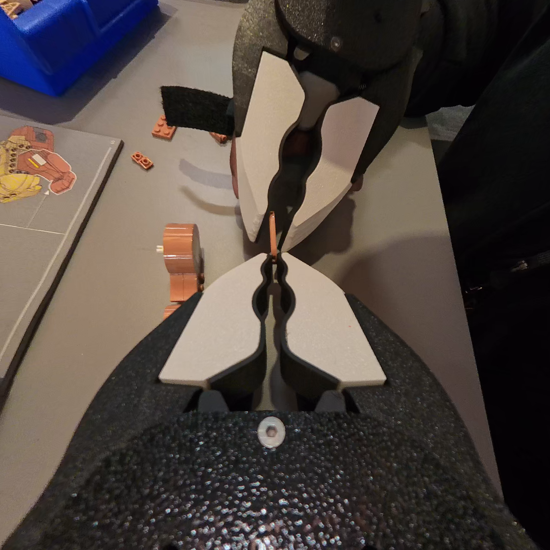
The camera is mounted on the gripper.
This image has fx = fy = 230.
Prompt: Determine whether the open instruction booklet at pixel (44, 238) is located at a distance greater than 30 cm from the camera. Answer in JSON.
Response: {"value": false}

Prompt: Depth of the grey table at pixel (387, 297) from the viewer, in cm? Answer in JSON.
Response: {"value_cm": 18.2}

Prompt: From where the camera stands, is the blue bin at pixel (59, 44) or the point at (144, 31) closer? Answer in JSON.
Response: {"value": "blue bin at pixel (59, 44)"}

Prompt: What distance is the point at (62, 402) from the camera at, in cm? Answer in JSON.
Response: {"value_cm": 12.8}

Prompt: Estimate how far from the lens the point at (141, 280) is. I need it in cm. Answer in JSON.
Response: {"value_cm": 15.8}

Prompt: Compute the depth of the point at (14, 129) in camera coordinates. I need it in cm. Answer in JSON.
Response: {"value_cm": 18.1}

